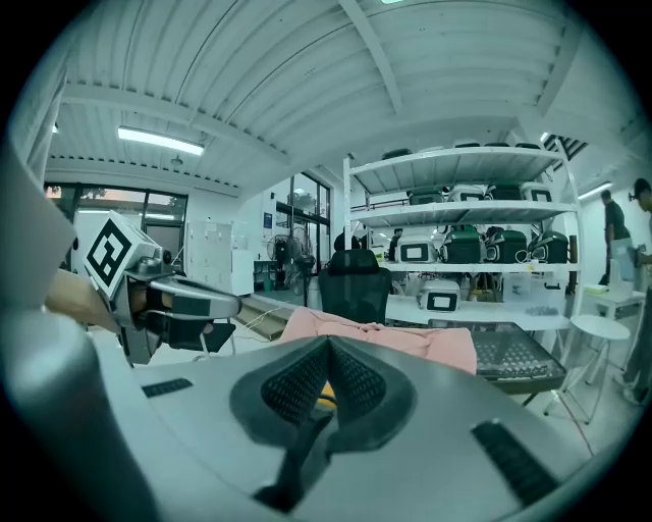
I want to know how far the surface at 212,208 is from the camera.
Around 3.10m.

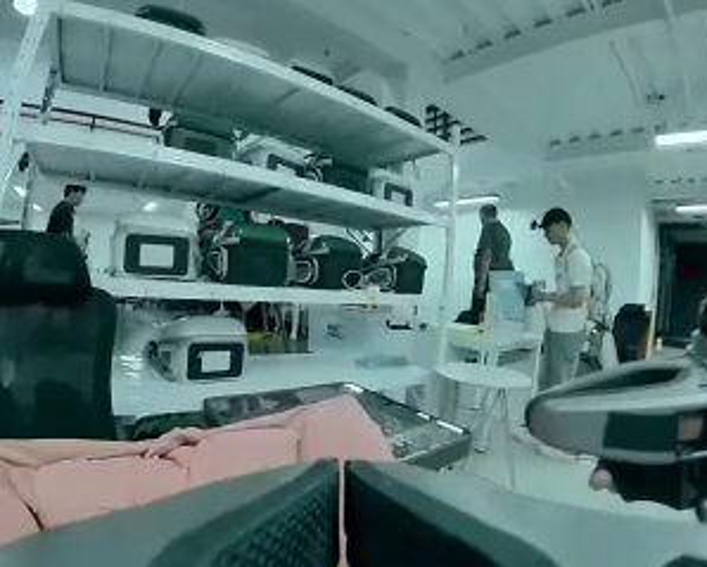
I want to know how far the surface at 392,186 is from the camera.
Around 1.92m.

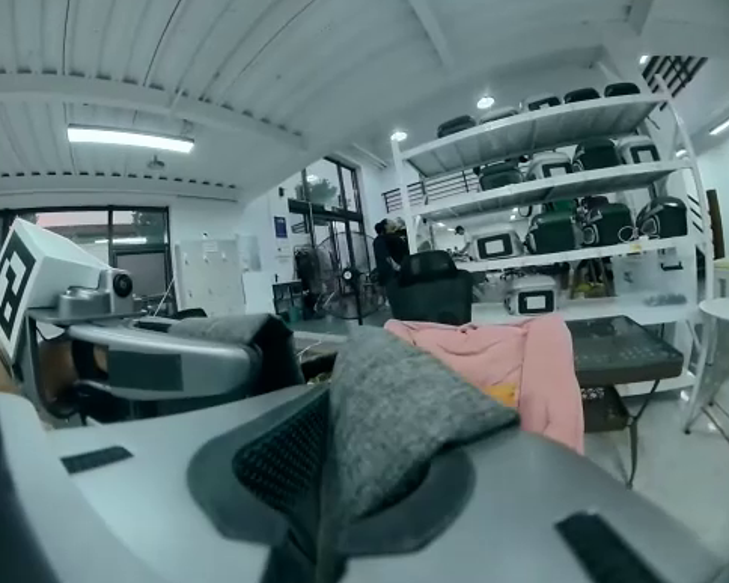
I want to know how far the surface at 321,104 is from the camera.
Around 1.99m.

